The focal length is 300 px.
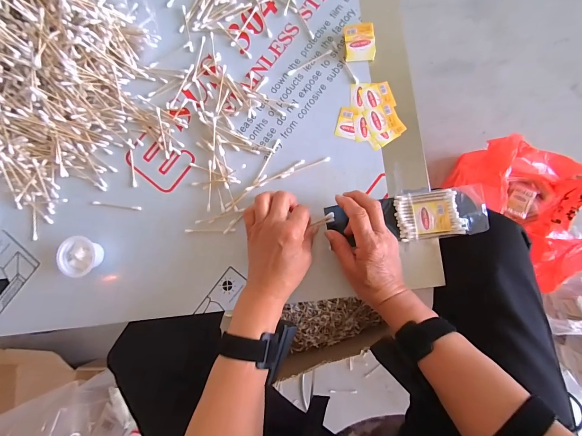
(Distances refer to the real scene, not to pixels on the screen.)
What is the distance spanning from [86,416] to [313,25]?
1.083 meters

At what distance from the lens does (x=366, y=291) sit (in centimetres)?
35.3

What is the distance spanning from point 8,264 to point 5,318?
0.080 metres

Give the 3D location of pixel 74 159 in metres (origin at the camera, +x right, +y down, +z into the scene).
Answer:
(-0.316, -0.087, 0.457)

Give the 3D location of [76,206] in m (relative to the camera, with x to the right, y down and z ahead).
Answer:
(-0.310, -0.018, 0.455)

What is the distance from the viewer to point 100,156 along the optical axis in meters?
0.458

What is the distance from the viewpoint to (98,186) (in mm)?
453

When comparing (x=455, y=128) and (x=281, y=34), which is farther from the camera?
(x=455, y=128)

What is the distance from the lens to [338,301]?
0.784 meters

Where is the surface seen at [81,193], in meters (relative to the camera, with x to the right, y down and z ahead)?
(-0.305, -0.038, 0.457)

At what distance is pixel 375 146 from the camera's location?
409mm

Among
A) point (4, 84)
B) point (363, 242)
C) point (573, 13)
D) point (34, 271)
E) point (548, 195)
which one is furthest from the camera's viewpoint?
point (573, 13)

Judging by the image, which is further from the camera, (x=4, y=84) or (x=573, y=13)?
(x=573, y=13)

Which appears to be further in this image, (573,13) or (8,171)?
(573,13)

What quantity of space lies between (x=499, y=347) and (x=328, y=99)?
382mm

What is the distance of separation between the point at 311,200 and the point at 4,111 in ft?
1.399

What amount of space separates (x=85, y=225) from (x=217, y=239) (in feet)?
0.653

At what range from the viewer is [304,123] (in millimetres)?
426

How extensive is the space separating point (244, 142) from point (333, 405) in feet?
2.414

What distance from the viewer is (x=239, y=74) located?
438 mm

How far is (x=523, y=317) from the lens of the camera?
321 millimetres

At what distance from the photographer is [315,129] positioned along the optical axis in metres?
0.423

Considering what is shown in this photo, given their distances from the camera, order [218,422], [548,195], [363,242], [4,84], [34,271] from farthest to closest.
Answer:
[548,195], [34,271], [4,84], [363,242], [218,422]
